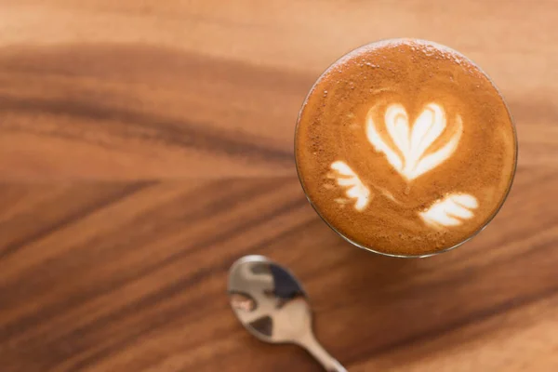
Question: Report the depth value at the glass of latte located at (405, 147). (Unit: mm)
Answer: Approximately 308 mm.

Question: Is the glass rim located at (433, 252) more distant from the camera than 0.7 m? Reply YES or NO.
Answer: NO

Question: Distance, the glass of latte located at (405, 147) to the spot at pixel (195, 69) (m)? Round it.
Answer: Straight line: 0.10 m.

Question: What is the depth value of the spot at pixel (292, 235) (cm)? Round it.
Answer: It's 35 cm away.

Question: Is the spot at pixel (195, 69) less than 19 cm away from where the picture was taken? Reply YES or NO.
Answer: NO

